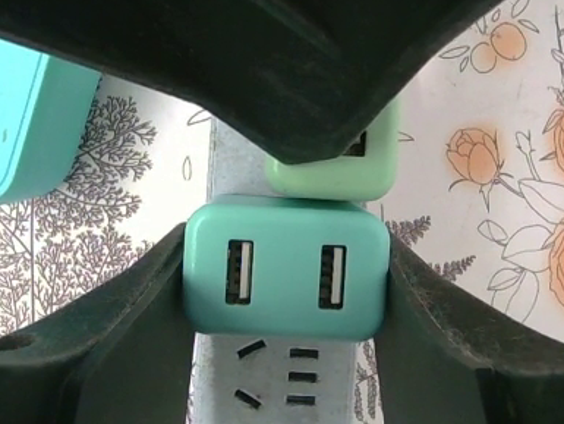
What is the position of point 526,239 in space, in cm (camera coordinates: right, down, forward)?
(8.0, 0.9, 18.8)

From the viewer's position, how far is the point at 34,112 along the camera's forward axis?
14.4 cm

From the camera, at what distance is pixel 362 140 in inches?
4.39

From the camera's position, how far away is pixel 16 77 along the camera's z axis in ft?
0.47

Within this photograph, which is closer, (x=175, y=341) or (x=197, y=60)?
(x=197, y=60)

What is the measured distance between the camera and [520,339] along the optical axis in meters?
0.08

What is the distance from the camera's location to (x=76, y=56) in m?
0.07

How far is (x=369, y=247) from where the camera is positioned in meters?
0.11

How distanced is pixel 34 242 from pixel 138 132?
0.155 ft

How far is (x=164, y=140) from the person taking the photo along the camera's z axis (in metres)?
0.18

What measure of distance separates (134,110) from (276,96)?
0.11 meters

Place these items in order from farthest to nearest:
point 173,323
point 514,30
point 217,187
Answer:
point 514,30 > point 217,187 > point 173,323

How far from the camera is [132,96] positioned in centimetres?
18.0

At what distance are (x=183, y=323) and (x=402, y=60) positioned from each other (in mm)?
71

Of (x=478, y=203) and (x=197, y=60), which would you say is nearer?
(x=197, y=60)

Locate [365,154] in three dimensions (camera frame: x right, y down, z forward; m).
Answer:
(0.016, -0.011, 0.111)

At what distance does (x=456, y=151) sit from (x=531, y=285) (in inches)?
1.98
